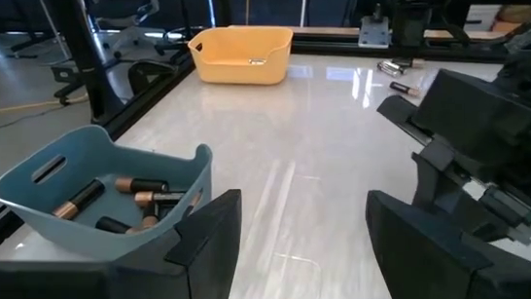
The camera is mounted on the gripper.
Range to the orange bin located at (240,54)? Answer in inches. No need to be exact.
About 21 in
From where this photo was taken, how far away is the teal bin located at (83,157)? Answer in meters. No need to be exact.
About 0.30 m
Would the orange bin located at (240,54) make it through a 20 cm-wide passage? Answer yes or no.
Yes
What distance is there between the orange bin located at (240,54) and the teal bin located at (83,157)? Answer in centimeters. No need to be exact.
About 32 cm
